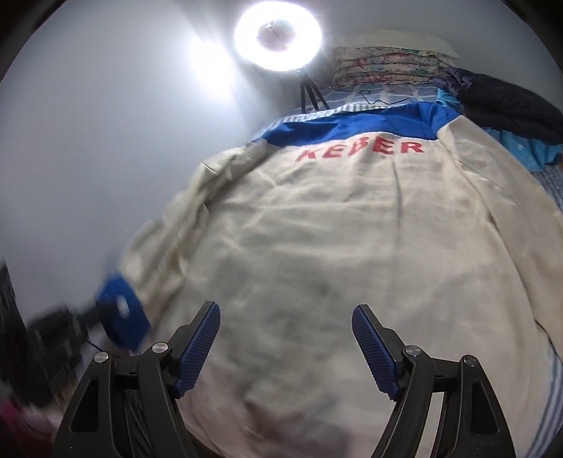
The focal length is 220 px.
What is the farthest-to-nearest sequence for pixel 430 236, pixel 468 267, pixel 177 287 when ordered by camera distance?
pixel 177 287
pixel 430 236
pixel 468 267

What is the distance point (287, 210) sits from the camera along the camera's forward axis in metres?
0.362

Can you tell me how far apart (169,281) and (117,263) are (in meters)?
0.205

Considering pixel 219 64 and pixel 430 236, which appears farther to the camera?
pixel 219 64

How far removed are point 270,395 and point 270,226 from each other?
244mm

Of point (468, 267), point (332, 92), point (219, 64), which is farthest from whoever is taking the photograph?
point (332, 92)

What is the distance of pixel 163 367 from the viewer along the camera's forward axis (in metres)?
0.060

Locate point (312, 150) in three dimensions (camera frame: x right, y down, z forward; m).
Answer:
(0.070, -0.178, 0.474)

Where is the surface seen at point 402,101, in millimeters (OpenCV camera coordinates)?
(442, -481, 627)

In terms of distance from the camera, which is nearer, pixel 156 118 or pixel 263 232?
pixel 263 232

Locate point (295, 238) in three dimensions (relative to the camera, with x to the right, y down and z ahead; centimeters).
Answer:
(1.9, 1.3, 31.0)

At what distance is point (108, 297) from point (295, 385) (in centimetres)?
20.5

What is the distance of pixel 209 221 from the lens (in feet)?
1.404

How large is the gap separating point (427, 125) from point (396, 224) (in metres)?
0.301

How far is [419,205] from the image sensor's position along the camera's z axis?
0.860 feet

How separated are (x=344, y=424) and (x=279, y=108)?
105.1 cm

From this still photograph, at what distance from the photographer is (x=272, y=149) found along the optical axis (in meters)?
0.534

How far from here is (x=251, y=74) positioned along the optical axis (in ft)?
2.364

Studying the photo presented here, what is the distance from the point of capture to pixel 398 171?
32.0cm

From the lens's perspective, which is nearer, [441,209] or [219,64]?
[441,209]

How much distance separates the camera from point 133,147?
42.2 centimetres

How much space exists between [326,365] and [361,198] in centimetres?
23.4

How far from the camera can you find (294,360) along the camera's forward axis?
0.189m
